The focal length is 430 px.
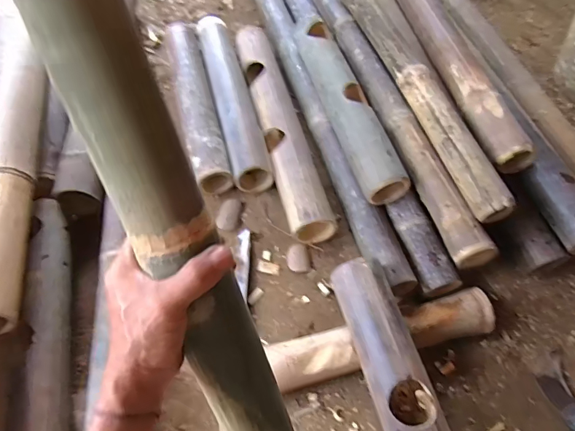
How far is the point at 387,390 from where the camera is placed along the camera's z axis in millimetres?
596

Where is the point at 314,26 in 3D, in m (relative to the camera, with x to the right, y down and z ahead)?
(0.059, -0.409, 0.941)

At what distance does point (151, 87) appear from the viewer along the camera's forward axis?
28.5 cm

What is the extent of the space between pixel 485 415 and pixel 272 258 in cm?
42.5

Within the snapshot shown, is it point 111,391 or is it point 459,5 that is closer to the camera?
point 111,391

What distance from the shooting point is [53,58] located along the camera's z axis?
0.254 metres

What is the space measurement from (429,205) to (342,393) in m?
0.338

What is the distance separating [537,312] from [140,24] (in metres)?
1.168

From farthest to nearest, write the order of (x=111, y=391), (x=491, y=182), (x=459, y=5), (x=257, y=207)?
(x=459, y=5) > (x=257, y=207) > (x=491, y=182) > (x=111, y=391)

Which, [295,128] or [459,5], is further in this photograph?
[459,5]

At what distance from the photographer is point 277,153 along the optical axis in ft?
2.765

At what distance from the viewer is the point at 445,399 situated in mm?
672

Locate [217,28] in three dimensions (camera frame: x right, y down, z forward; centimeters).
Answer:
(-16.9, -45.1, 104.7)

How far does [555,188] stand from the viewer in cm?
71.4

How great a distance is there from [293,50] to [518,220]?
60.3 cm

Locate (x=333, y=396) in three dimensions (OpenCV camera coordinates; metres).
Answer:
(0.072, 0.284, 0.683)

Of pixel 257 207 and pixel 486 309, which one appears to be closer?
pixel 486 309

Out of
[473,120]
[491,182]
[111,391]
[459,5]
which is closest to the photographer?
[111,391]

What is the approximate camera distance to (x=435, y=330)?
0.693m

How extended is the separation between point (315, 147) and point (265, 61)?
23.3 cm

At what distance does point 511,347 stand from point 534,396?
0.080 metres

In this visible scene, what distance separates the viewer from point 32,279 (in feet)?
2.359

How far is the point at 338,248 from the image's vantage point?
81.4 cm
